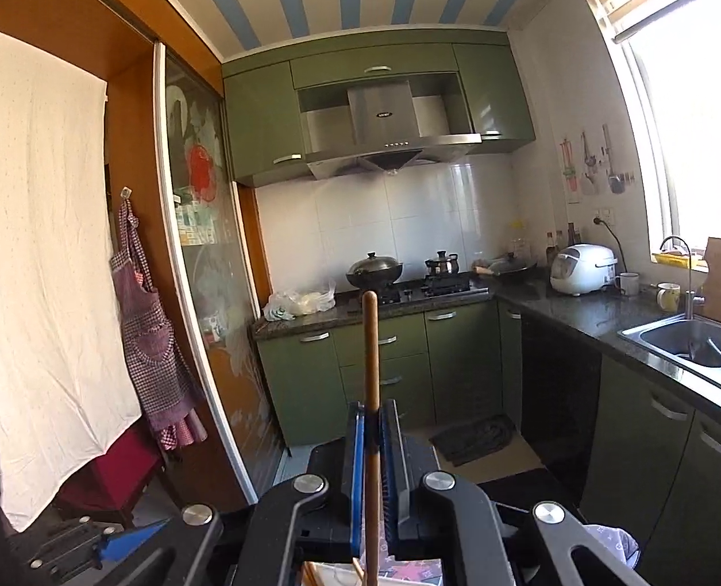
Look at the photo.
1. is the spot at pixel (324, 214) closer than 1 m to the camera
nope
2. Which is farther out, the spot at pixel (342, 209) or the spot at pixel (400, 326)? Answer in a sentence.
Of the spot at pixel (342, 209) and the spot at pixel (400, 326), the one farther from the camera is the spot at pixel (342, 209).
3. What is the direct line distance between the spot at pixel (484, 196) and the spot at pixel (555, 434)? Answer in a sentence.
The distance of the spot at pixel (484, 196) from the spot at pixel (555, 434) is about 1.6 m.
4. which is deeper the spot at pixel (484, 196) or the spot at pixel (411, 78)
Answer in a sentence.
Between the spot at pixel (484, 196) and the spot at pixel (411, 78), the greater distance from the camera belongs to the spot at pixel (484, 196).
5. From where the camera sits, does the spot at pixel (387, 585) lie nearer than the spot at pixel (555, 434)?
yep
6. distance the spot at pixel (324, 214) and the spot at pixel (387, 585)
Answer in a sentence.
The direct distance between the spot at pixel (324, 214) and the spot at pixel (387, 585) works out to 2.2 m.
